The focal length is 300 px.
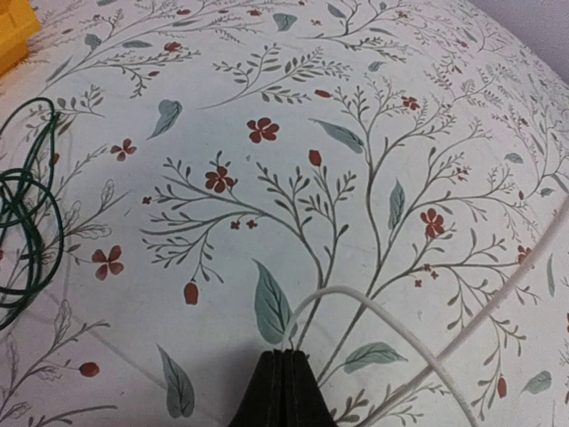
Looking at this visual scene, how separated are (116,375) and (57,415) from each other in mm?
32

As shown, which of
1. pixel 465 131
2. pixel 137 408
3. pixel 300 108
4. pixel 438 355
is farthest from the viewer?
pixel 465 131

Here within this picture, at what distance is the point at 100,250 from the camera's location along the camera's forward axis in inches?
4.13

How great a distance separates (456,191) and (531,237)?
67 mm

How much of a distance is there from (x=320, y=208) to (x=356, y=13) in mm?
214

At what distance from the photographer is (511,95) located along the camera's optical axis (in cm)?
23.0

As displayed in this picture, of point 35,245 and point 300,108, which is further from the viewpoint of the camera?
point 300,108

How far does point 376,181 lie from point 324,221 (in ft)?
0.121

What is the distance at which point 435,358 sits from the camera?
10.6 cm

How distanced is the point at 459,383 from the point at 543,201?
0.509ft

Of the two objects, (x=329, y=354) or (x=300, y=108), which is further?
(x=300, y=108)

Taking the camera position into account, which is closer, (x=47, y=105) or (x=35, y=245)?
(x=35, y=245)

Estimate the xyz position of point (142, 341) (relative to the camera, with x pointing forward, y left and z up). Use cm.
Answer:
(9.3, 4.9, -4.7)

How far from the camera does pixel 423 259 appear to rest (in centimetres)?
12.6

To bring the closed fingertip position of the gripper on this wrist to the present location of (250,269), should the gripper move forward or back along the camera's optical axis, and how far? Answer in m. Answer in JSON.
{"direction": "forward", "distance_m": 0.019}

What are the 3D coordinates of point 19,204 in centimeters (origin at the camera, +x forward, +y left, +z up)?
(10.4, 12.1, 0.2)

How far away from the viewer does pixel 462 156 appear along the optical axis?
165 mm

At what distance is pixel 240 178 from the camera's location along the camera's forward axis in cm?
13.1

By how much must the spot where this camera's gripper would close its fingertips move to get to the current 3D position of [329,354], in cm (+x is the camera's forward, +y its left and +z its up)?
(0.8, -1.7, -0.1)

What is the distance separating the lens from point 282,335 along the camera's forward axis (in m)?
0.103

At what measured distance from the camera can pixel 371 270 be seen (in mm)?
120

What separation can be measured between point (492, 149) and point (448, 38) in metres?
0.164

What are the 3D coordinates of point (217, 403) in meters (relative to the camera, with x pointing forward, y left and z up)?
(0.088, 0.022, -0.066)

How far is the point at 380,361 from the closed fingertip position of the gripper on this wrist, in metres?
0.039

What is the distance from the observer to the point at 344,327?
0.108 m

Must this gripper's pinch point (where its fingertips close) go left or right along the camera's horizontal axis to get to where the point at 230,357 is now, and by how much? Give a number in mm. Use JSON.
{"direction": "left", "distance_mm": 18}

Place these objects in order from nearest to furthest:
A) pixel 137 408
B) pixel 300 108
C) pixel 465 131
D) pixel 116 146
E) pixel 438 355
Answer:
pixel 137 408 < pixel 438 355 < pixel 116 146 < pixel 300 108 < pixel 465 131
